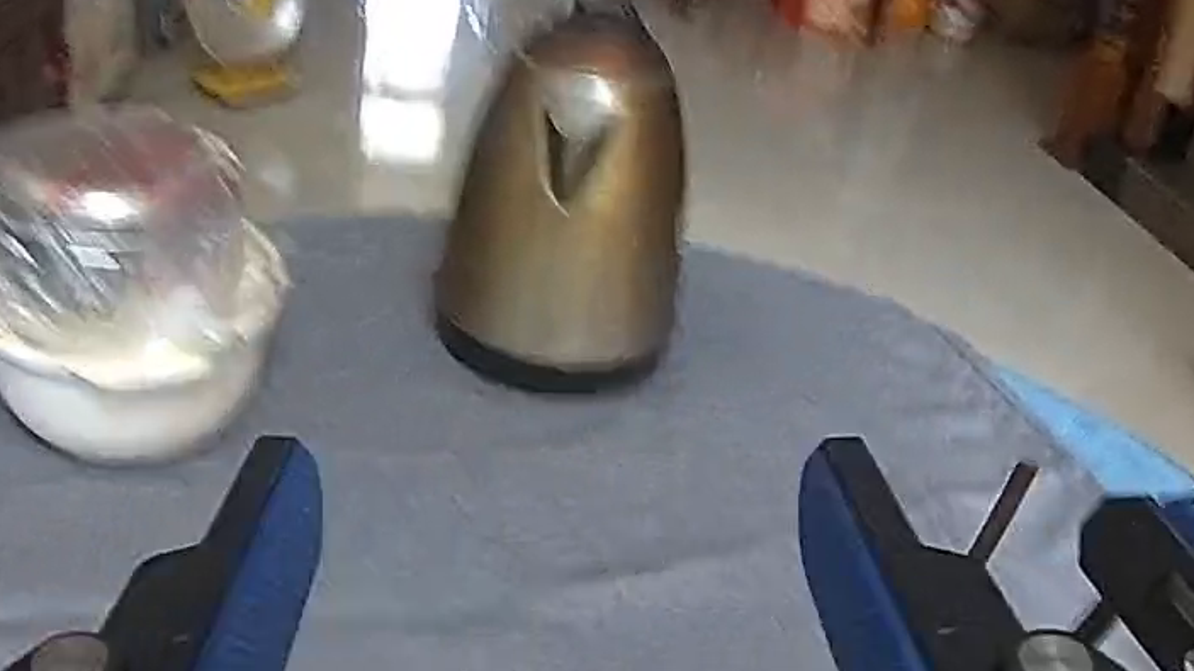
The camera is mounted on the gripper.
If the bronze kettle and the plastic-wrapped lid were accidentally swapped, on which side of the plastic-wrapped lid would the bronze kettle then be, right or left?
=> left
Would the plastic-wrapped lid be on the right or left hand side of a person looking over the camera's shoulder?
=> left
